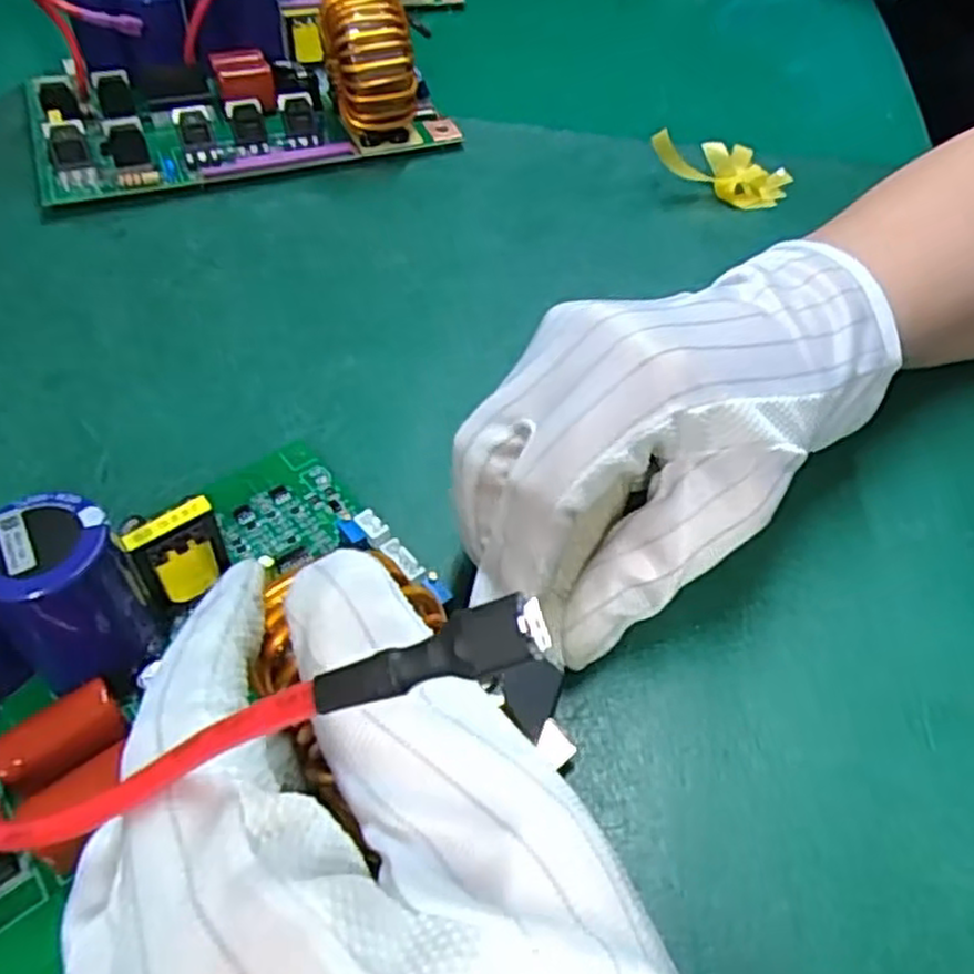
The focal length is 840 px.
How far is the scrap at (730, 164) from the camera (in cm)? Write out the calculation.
Edge pixels: (658, 131), (780, 201)
True size ≈ 7.0 cm
Apparent size = sqrt((780 - 658)^2 + (201 - 131)^2) = 141 px
Distance = focal length * true size / apparent size = 840 * 7.0 / 141 = 41.7 cm
